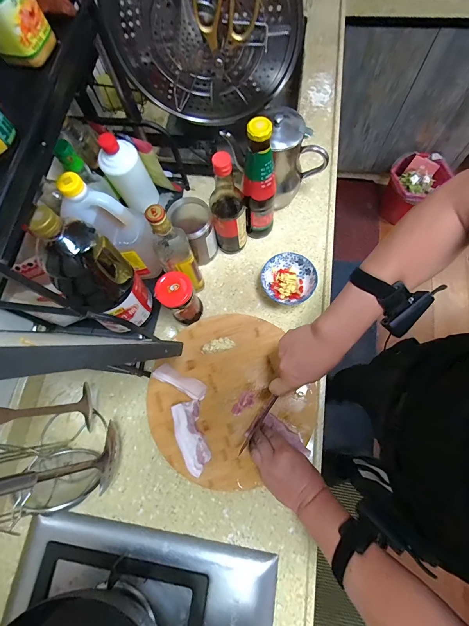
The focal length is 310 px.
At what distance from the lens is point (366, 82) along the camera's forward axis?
1.197 metres

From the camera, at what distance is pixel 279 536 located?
0.527m

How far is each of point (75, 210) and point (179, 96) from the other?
0.314 metres

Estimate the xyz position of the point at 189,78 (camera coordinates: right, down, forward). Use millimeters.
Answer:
(-81, -422, 550)

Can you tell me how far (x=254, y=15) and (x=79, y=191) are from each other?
1.204 ft

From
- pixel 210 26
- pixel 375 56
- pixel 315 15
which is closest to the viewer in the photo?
pixel 210 26

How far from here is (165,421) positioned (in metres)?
0.582

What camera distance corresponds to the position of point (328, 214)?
0.715 meters

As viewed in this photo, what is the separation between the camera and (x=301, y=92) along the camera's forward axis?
0.836m

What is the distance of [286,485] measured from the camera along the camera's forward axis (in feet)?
1.488

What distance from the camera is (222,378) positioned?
1.962 ft

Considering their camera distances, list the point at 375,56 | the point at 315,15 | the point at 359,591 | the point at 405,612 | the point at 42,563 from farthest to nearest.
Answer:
1. the point at 375,56
2. the point at 315,15
3. the point at 42,563
4. the point at 359,591
5. the point at 405,612

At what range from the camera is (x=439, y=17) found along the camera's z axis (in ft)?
3.193

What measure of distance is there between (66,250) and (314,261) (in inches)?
19.43

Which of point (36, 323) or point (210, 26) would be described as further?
point (36, 323)

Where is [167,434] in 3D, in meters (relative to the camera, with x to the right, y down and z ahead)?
(-0.126, 0.229, 0.576)

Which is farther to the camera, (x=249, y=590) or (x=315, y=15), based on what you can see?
(x=315, y=15)

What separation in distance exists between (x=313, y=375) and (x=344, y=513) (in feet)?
0.609

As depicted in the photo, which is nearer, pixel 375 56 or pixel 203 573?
pixel 203 573

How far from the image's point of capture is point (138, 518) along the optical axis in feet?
1.809

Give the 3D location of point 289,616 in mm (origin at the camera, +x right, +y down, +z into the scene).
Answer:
(90, 490, 494)

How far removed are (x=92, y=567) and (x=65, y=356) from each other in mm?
490

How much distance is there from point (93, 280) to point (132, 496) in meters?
0.403
